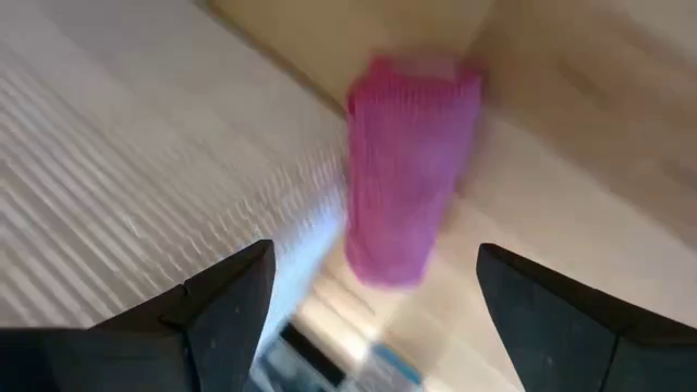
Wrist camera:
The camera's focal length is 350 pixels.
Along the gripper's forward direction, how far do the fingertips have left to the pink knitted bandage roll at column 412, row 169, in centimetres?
Looks like 3.4 centimetres.
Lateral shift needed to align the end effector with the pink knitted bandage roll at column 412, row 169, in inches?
For the pink knitted bandage roll at column 412, row 169: 0.5 inches right.
